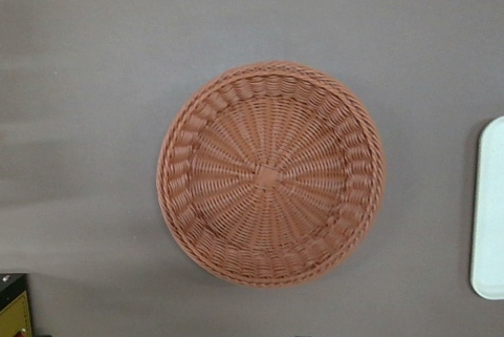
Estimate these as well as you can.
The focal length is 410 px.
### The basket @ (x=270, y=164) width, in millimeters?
290 mm

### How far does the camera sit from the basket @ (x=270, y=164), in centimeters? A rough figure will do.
56 cm

